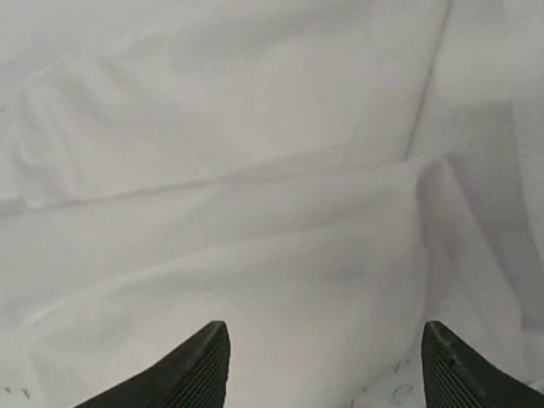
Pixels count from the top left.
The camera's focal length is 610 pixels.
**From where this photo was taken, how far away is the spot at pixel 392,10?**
about 20.5 cm

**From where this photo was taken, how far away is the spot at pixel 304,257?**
about 23.2 cm

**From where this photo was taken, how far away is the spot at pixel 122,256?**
about 27.1 cm

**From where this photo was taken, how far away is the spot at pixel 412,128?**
about 20.7 cm

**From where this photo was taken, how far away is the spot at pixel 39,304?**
about 29.6 cm

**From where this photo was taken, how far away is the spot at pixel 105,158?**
about 26.7 cm

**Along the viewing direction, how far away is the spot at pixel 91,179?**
about 27.2 cm

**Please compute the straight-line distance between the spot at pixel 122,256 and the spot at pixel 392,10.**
about 15.1 cm

